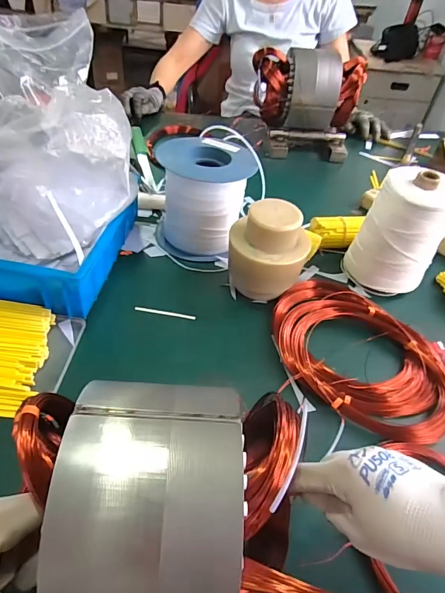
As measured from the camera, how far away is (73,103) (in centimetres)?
49.9

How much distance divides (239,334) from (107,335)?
176mm

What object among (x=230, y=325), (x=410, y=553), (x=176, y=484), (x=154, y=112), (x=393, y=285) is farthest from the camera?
(x=154, y=112)

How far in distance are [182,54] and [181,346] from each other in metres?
1.127

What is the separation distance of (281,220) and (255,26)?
0.967 m

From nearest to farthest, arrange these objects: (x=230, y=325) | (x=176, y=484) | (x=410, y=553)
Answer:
1. (x=176, y=484)
2. (x=410, y=553)
3. (x=230, y=325)

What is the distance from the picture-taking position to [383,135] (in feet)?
3.503

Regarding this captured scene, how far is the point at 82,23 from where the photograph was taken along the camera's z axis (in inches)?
25.51

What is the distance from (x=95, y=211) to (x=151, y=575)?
0.427 metres

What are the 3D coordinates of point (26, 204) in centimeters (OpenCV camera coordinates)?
(-26.7, -12.4, 53.2)

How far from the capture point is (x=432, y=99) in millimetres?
2415

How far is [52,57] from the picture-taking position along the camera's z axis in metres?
0.648

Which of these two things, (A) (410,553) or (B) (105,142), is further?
(B) (105,142)

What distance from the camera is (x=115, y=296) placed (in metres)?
0.568

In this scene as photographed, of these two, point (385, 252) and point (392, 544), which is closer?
point (392, 544)

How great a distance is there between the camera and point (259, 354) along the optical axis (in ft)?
1.654

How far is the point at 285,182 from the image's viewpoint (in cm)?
88.0

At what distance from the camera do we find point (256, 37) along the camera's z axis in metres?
1.221

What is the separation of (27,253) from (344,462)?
46.1 centimetres

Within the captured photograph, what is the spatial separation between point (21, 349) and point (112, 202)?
21.9cm

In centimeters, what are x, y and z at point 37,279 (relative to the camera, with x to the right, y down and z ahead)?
(-23.0, -2.0, 48.0)

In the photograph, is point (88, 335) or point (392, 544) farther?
point (88, 335)

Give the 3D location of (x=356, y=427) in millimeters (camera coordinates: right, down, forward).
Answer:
(153, 150, 446)
